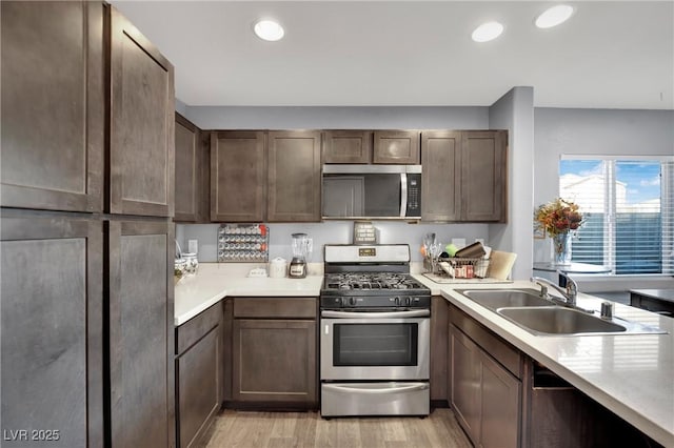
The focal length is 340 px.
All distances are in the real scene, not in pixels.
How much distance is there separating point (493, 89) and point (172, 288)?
2.69 m

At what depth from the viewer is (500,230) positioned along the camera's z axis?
293 cm

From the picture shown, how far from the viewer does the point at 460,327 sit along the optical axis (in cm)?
218

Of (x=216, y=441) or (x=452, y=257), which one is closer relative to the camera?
(x=216, y=441)

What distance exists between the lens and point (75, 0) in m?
0.92

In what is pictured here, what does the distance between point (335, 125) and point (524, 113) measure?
5.13 feet

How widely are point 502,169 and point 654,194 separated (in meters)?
1.89

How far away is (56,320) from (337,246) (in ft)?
7.49

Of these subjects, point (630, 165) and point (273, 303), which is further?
point (630, 165)

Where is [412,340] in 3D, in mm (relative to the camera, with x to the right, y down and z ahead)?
(534, 826, 2395)

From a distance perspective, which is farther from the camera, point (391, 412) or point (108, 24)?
point (391, 412)

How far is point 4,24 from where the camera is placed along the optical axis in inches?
28.8

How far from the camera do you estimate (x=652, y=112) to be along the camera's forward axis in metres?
3.26

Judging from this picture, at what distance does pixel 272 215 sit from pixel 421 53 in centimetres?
162

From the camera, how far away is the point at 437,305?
2.43 m

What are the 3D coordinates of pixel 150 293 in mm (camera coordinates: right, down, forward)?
(-721, 270, 1301)

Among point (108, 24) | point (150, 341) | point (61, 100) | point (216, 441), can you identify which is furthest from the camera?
point (216, 441)

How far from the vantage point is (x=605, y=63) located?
89.5 inches

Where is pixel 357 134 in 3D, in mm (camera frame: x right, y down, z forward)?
(171, -749, 2807)

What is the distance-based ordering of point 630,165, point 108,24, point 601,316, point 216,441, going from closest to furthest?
point 108,24 → point 601,316 → point 216,441 → point 630,165

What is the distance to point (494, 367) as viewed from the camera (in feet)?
5.55

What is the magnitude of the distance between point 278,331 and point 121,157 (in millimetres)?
1650

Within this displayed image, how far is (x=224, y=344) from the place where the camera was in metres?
2.39
